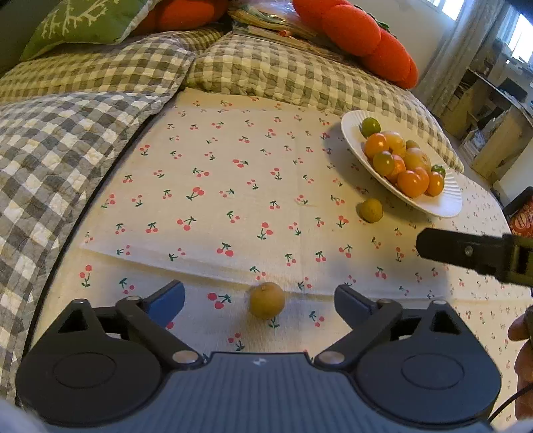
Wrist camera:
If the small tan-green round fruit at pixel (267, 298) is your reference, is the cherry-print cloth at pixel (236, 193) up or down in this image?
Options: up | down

up

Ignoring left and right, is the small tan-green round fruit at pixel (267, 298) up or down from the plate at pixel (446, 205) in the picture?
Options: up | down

down

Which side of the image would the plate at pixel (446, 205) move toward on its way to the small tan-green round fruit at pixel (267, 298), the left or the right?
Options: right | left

left

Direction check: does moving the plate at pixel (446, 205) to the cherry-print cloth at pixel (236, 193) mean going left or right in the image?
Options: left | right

left

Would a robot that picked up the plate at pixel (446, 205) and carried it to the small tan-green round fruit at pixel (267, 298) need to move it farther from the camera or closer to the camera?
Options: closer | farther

closer

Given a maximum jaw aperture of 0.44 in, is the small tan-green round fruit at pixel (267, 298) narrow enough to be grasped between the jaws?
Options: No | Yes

No

